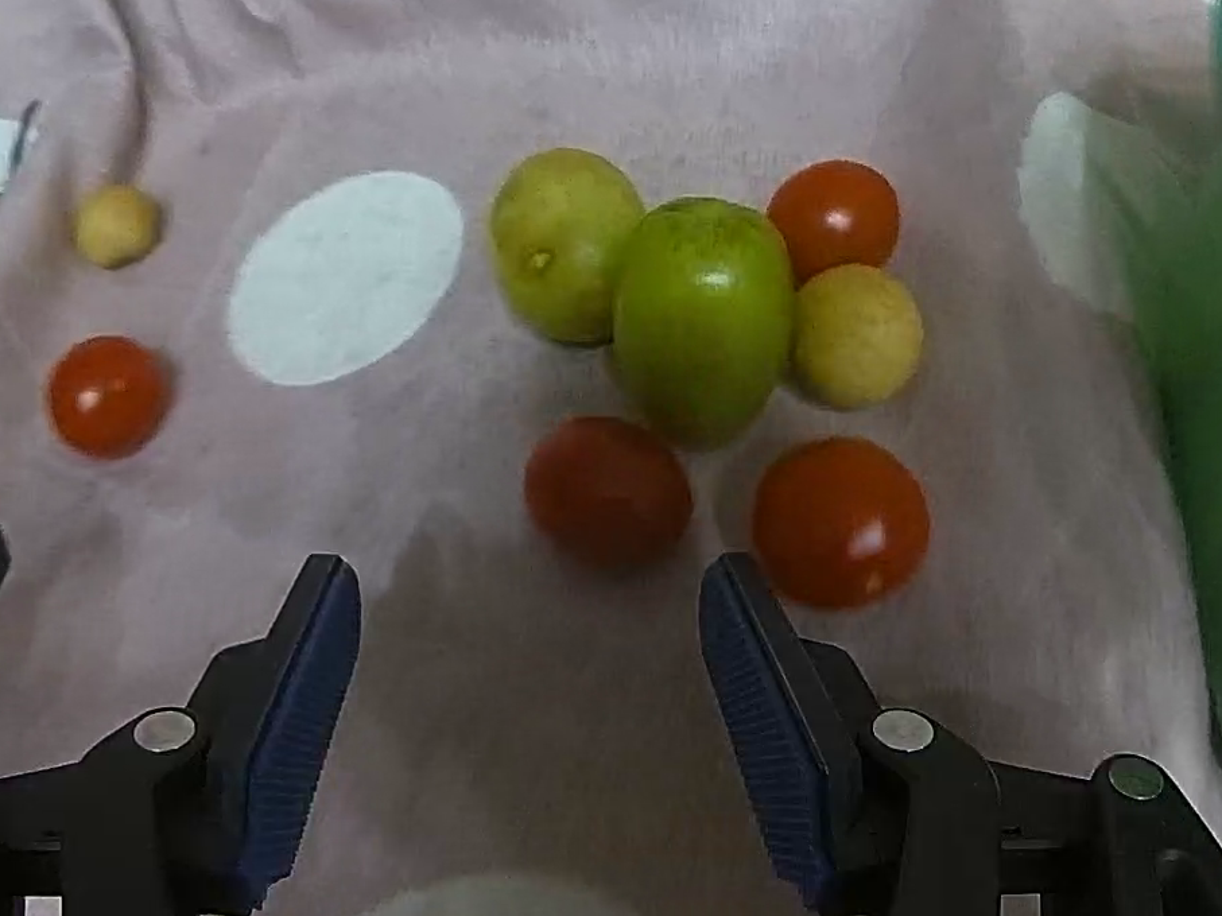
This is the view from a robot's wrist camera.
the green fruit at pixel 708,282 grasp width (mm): 30
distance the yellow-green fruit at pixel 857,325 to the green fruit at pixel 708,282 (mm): 29
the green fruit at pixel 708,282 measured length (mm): 43
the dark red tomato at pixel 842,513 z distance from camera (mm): 118
